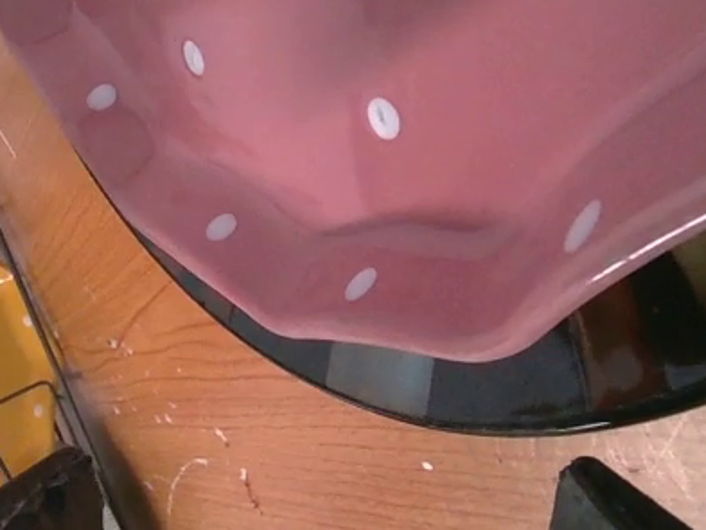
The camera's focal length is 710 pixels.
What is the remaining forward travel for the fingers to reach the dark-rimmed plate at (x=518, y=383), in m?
approx. 0.016 m

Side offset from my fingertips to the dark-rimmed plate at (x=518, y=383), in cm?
2.9 cm right

